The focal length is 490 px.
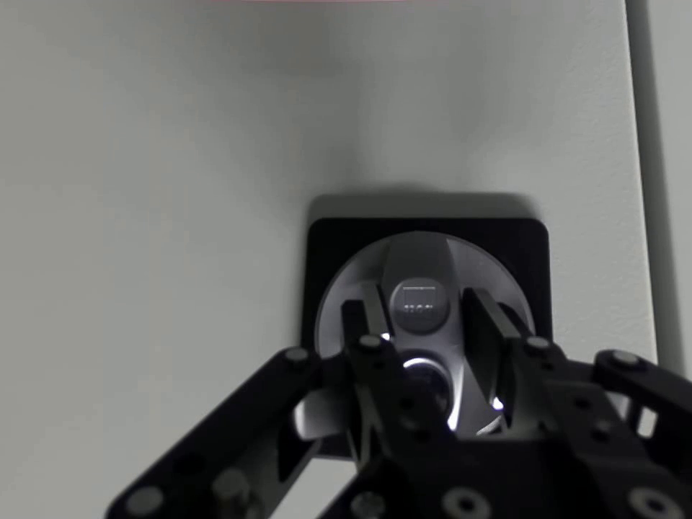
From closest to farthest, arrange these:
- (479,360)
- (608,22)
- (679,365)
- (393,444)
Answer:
(393,444)
(479,360)
(679,365)
(608,22)

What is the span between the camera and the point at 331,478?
0.176 metres

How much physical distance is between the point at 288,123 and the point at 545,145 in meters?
0.103

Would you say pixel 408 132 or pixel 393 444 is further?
pixel 408 132

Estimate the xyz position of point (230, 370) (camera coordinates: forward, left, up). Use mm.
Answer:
(189, 45, -43)

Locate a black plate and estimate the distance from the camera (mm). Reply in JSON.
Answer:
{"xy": [525, 248], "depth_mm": 183}

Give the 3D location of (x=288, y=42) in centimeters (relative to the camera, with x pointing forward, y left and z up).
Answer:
(21.5, 2.5, 9.5)

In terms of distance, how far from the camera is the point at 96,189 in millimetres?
214

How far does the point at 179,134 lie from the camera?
21.4cm

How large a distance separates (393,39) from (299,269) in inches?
4.15

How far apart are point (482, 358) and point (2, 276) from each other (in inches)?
7.96

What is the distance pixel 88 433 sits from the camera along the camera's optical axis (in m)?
0.191

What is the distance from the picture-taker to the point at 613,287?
0.180 m

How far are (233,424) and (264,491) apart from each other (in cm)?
1.6

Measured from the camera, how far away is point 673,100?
194 mm

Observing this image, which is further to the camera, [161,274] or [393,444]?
[161,274]

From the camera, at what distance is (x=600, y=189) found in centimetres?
18.8

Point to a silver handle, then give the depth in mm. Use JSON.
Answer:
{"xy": [420, 255], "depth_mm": 178}

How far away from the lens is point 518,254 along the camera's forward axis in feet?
0.599
